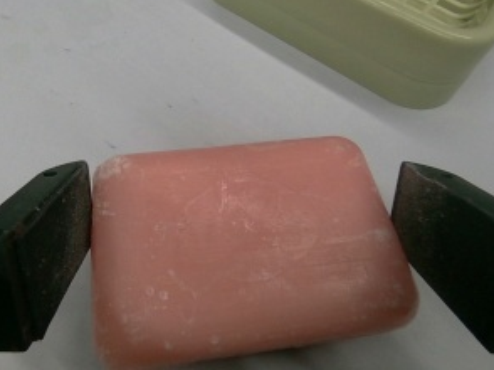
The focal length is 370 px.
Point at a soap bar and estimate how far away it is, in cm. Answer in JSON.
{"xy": [249, 261], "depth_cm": 7.5}
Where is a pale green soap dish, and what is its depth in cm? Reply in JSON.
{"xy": [400, 24], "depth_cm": 12.6}
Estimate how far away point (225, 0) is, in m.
0.167
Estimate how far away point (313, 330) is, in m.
0.072
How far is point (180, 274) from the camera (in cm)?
7.4
